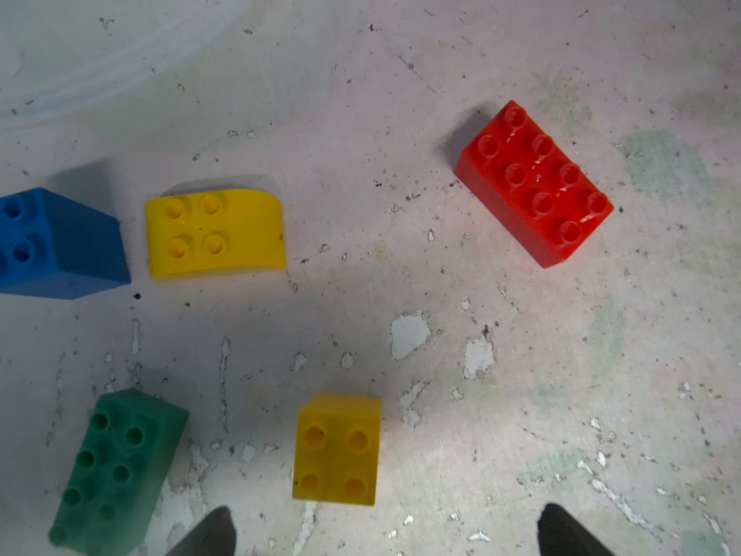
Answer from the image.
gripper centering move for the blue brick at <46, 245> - 13.6 centimetres to the left / 4.9 centimetres up.
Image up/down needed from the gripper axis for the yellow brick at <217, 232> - Up.
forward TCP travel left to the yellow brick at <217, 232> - 9.1 centimetres.
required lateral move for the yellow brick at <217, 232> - Left.
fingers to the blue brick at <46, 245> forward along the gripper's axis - 7.3 centimetres.
